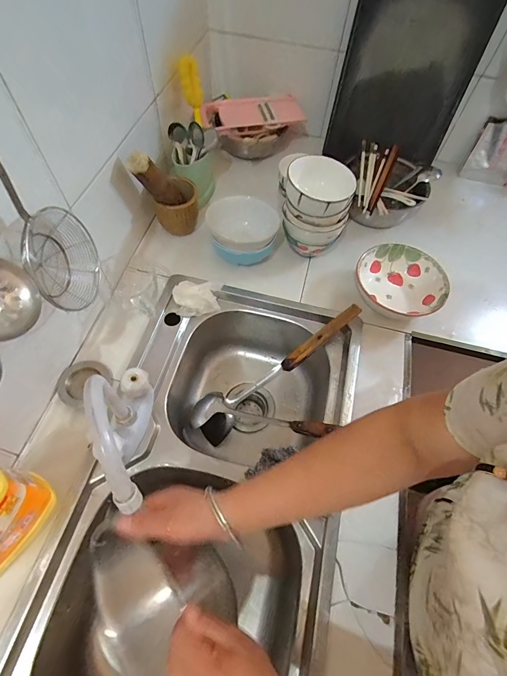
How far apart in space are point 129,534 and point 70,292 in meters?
0.34

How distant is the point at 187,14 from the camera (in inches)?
30.58

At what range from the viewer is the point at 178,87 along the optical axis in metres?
0.73

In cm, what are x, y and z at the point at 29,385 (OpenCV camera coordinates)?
(-36.1, 7.7, 56.1)

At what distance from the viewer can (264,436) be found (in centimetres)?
72.3

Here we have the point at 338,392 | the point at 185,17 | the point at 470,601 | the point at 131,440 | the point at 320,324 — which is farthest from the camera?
the point at 185,17

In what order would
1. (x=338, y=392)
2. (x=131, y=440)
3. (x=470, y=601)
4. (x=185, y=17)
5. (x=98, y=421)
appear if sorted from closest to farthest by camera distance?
(x=470, y=601)
(x=98, y=421)
(x=131, y=440)
(x=338, y=392)
(x=185, y=17)

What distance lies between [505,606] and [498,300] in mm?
894

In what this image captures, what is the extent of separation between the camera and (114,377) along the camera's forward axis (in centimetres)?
61.2

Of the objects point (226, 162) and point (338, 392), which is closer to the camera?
point (338, 392)

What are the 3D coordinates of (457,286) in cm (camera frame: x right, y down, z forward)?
(53.9, -13.5, 91.8)

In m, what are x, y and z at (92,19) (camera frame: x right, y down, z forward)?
(-0.261, -0.517, 0.564)

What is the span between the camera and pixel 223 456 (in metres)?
0.71

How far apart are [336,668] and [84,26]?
101.3 centimetres

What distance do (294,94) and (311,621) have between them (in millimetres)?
1143

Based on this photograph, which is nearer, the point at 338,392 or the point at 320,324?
the point at 338,392

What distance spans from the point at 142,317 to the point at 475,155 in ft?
2.90

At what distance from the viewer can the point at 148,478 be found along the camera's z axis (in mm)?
632

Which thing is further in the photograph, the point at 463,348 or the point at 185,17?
the point at 185,17

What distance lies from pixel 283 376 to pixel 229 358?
0.429 feet

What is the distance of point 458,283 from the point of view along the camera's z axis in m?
0.92

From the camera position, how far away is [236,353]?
0.80 metres

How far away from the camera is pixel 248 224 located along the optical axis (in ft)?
2.31
